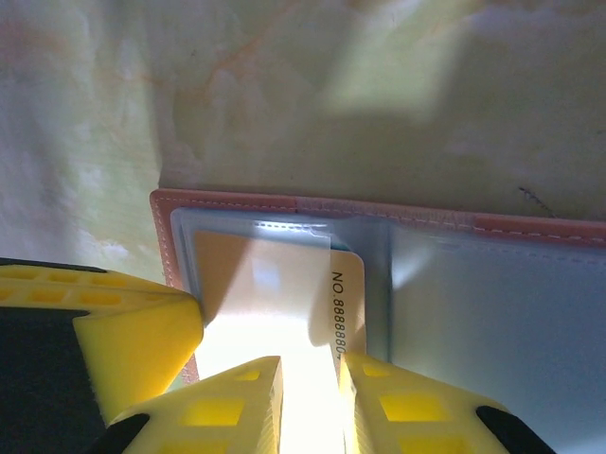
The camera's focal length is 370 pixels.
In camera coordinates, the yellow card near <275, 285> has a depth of 10.2 centimetres.
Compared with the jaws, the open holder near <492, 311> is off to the right.
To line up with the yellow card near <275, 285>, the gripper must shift left.
